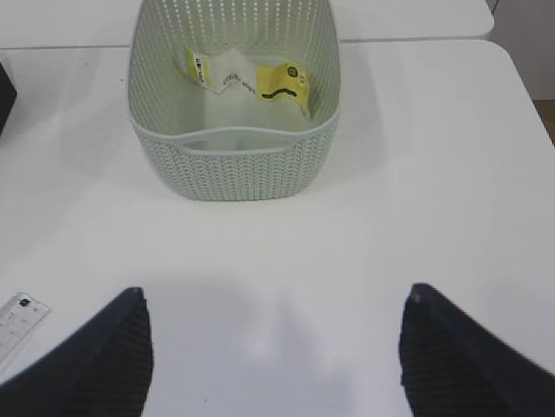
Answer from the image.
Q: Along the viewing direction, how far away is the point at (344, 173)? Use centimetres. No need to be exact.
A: 42cm
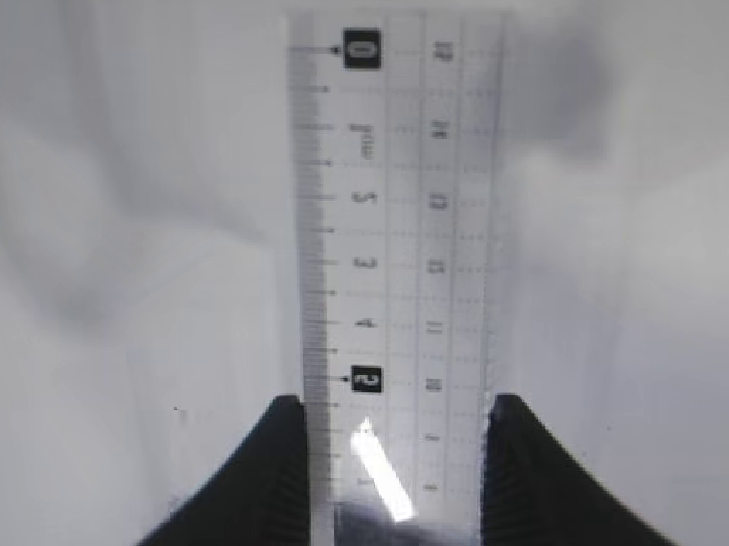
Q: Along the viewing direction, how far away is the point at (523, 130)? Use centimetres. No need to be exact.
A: 16cm
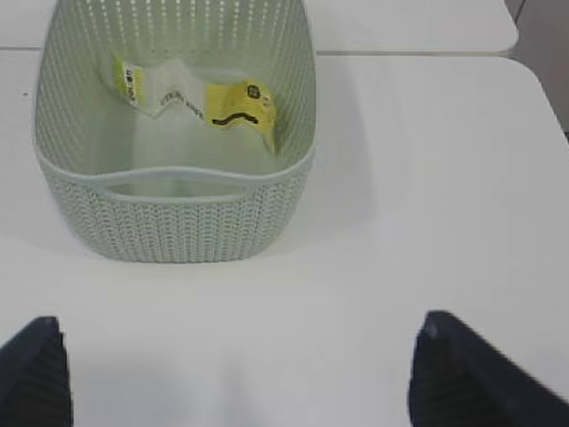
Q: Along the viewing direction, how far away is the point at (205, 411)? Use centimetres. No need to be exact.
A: 36cm
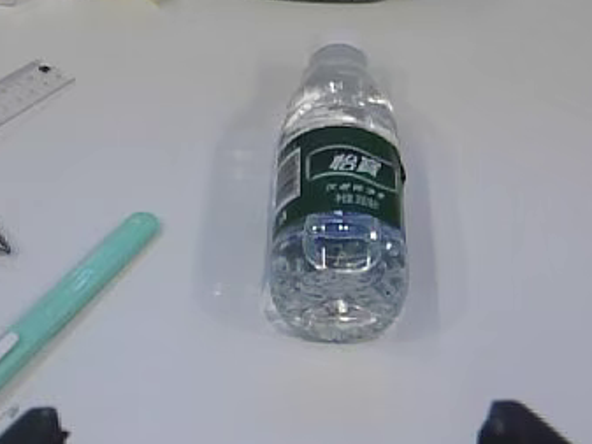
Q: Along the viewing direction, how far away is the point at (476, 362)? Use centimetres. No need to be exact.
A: 39cm
